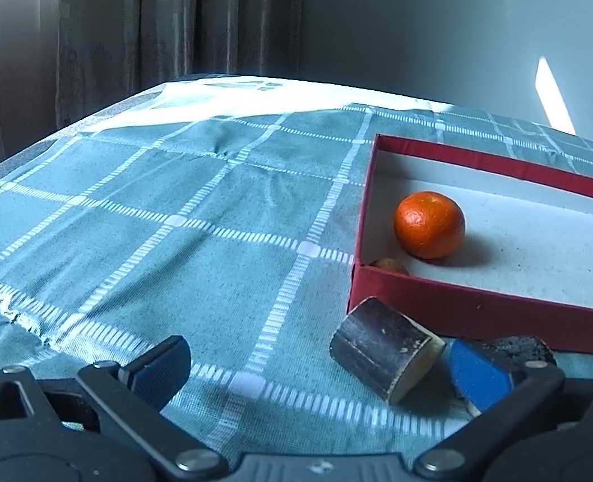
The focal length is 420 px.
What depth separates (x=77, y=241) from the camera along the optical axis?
0.776ft

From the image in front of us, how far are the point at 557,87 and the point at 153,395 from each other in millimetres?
1200

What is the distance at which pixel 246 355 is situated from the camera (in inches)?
7.02

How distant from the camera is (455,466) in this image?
57mm

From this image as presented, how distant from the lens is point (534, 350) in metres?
0.14

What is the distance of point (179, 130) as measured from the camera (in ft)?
1.36

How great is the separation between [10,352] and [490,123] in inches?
24.22

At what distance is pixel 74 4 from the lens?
2.069 feet

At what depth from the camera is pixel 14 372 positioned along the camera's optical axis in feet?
0.27

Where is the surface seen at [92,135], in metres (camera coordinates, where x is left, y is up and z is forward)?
(0.218, 0.110, 0.397)

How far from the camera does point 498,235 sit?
0.27m

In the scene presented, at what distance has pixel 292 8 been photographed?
46.49 inches

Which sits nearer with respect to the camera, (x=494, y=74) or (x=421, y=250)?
(x=421, y=250)

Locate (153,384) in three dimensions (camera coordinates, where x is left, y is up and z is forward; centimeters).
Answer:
(4.1, -4.0, 10.9)

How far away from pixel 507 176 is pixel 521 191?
0.74 inches

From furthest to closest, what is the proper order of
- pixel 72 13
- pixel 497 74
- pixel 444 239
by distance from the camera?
1. pixel 497 74
2. pixel 72 13
3. pixel 444 239

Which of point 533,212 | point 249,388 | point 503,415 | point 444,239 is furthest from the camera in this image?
point 533,212

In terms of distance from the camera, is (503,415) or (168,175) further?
(168,175)

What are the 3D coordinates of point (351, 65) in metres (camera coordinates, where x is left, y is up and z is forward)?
(-0.166, 0.545, 1.213)

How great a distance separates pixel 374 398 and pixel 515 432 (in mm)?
101

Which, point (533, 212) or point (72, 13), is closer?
point (533, 212)

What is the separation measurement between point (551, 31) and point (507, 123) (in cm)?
61.2

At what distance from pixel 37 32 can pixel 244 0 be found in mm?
627
